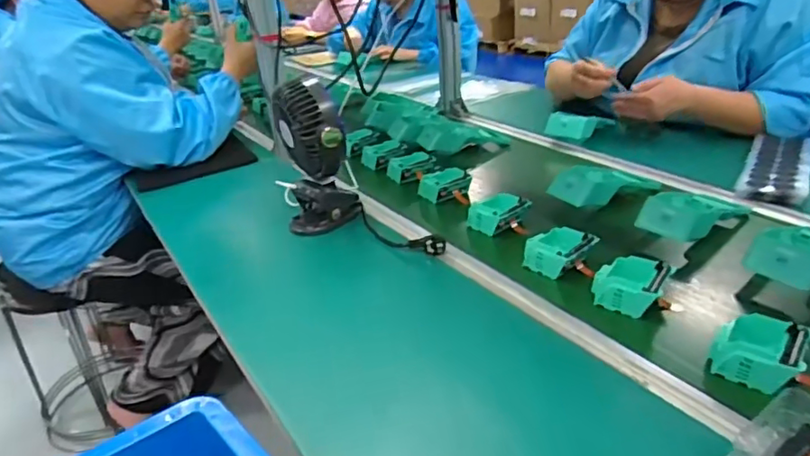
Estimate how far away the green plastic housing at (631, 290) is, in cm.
70.0
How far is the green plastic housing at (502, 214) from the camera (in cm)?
90.6
